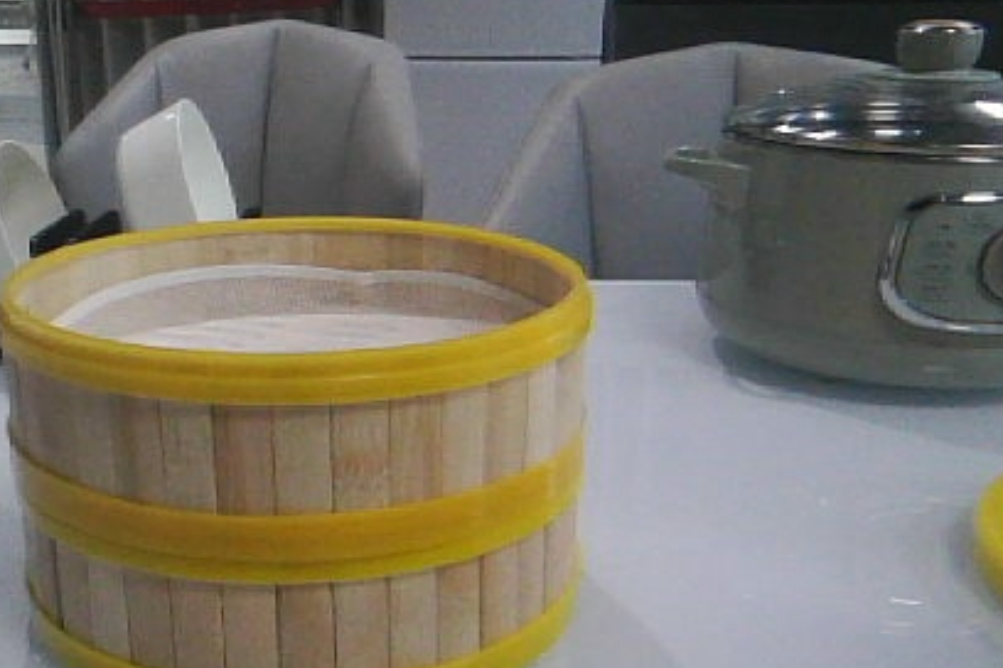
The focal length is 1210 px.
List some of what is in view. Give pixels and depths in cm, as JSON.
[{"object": "glass pot lid", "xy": [940, 94], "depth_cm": 69.7}, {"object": "grey electric cooking pot", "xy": [834, 268], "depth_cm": 66.5}]
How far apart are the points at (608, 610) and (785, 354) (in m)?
0.294
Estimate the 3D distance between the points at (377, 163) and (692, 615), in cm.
109.1
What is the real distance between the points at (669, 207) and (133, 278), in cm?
69.0
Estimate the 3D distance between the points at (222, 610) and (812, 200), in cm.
45.1
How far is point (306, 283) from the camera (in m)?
0.558
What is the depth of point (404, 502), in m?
0.378
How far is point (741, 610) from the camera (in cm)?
47.9
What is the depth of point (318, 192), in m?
1.537
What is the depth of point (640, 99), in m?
1.099
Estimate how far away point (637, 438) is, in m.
0.650
